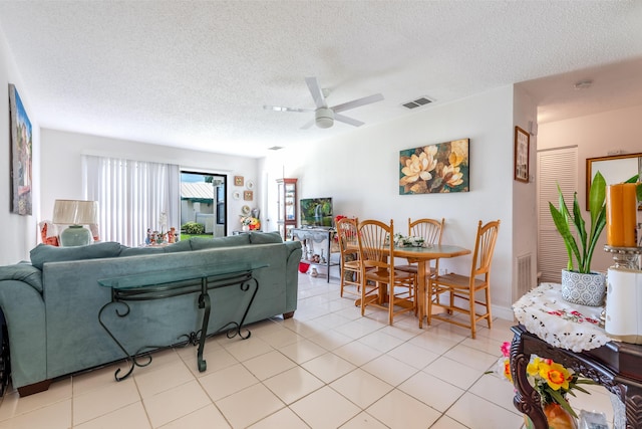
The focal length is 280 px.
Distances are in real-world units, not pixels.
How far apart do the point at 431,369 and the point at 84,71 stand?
3.97 metres

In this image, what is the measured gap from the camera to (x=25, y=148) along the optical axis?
2.91 metres

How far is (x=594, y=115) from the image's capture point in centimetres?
377

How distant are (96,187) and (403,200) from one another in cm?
518

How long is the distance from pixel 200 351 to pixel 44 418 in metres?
0.82

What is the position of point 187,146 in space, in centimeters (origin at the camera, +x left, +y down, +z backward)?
(269, -137, -569)

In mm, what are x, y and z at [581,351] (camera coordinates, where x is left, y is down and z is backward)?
(-820, 430, -891)

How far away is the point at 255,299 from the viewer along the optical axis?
273 centimetres

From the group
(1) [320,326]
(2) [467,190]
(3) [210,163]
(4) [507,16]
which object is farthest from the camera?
(3) [210,163]

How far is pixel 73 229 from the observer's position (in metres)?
3.20

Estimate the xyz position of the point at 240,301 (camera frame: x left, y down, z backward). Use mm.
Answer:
(748, 808, -2619)

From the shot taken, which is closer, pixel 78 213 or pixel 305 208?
pixel 78 213

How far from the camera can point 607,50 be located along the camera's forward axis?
234 centimetres

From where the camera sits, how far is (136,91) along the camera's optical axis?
3148 millimetres

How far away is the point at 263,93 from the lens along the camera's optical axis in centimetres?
322

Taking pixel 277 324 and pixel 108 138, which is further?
pixel 108 138

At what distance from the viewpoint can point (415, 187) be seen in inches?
147

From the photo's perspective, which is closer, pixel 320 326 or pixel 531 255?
pixel 320 326

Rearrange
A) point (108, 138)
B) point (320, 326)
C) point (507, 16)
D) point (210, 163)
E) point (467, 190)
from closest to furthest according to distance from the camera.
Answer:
point (507, 16) < point (320, 326) < point (467, 190) < point (108, 138) < point (210, 163)

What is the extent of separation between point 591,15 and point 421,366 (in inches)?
106

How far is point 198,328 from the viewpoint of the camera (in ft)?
7.87

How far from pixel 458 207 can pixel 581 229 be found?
2273mm

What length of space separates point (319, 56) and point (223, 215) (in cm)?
501
